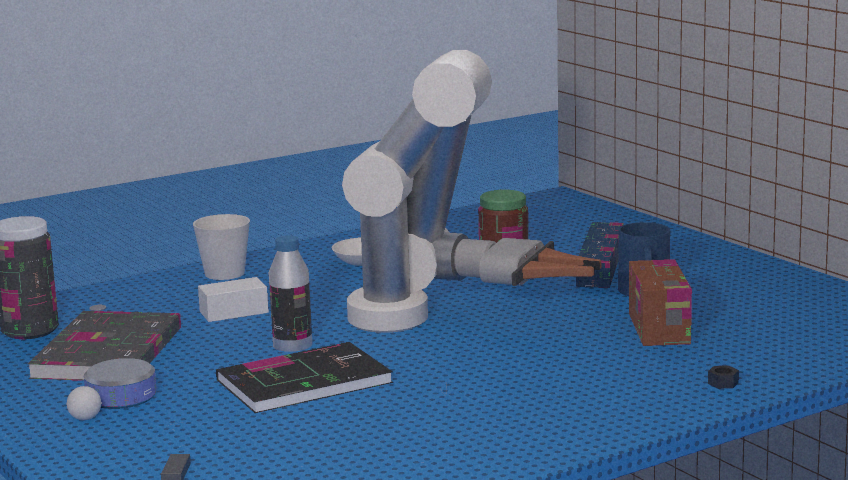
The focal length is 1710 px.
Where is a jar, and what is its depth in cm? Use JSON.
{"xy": [26, 279], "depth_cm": 225.0}
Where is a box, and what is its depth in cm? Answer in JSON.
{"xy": [233, 299], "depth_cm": 232.6}
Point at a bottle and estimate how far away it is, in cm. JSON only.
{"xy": [290, 297], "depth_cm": 218.2}
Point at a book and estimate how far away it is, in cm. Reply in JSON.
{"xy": [103, 342], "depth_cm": 219.8}
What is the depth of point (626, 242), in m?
2.352
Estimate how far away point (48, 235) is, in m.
2.273
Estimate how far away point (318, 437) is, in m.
1.936
